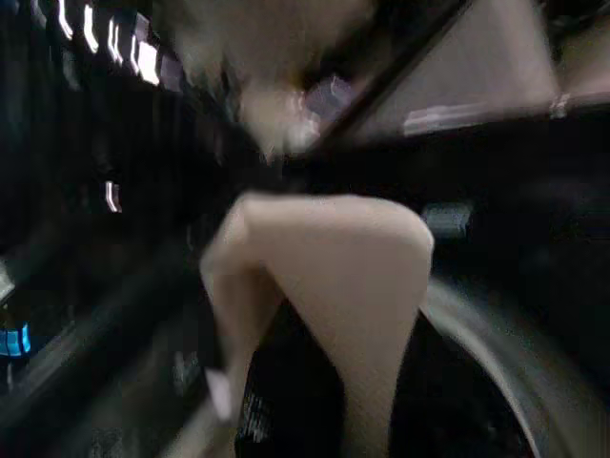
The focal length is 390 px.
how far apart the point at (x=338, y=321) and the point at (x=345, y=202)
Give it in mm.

19 mm

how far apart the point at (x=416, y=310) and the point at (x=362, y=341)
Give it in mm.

10 mm

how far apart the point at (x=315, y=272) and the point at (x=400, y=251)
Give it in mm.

13 mm

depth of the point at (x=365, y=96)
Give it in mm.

847 mm

